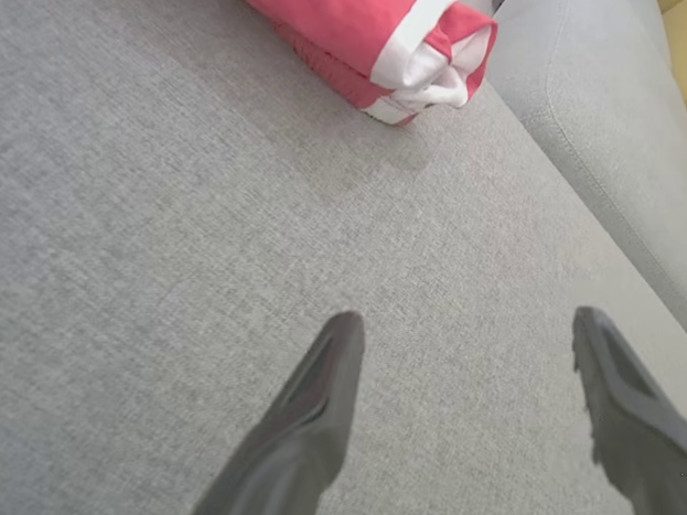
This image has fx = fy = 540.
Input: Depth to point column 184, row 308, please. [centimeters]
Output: Around 17 cm
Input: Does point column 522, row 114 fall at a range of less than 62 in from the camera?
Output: Yes
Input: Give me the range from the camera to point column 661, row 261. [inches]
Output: Around 26 in
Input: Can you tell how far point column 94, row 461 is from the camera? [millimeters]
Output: Around 140 mm
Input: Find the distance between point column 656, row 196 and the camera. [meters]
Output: Around 0.68 m
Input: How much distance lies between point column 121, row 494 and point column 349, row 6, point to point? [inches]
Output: Around 7 in
